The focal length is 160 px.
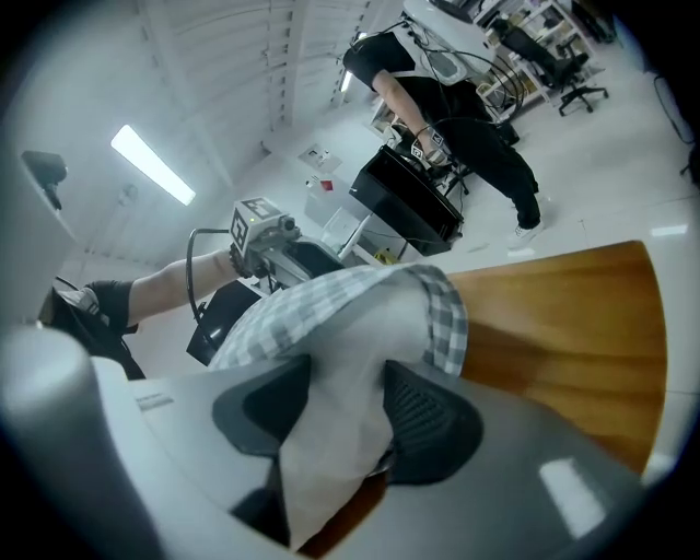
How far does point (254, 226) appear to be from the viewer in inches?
8.74

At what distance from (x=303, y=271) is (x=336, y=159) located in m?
2.995

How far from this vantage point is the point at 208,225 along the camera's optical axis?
2166 millimetres

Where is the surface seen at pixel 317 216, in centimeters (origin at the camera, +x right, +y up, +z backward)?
(-42.8, 85.8, -216.9)

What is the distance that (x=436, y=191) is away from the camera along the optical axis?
1.281 meters

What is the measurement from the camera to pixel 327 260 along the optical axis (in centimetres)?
26.9

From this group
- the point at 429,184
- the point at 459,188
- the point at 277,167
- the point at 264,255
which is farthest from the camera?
the point at 277,167

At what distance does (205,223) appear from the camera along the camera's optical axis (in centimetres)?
214.9

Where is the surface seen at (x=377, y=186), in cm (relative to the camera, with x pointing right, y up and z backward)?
(22.4, 72.1, -119.0)

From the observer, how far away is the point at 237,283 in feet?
6.060

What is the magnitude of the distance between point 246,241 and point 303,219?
232.6 centimetres

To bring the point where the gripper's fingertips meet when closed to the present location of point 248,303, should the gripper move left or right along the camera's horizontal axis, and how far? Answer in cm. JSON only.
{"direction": "left", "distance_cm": 122.6}

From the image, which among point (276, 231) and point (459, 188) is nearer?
point (276, 231)

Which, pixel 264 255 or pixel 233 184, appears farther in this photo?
pixel 233 184

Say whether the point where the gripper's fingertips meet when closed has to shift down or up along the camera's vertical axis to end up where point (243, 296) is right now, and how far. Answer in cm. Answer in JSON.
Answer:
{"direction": "down", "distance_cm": 17.0}

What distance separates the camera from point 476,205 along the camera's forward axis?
1291mm

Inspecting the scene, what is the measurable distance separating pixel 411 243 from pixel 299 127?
3.064 metres

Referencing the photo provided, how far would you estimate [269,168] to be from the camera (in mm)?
2333

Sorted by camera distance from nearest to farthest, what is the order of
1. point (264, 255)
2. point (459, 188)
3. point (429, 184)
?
point (264, 255)
point (429, 184)
point (459, 188)

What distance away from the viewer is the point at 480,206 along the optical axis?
1.226 metres

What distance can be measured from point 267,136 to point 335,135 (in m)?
1.246

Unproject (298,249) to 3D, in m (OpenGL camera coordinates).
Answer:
(-0.088, 0.050, -0.278)

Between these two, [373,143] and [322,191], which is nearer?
[322,191]

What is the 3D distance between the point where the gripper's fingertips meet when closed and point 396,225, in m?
1.539

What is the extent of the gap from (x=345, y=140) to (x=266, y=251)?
3442 millimetres

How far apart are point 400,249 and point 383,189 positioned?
3.619 feet

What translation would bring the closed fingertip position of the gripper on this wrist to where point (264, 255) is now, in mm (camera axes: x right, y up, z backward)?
(-116, 87, -119)
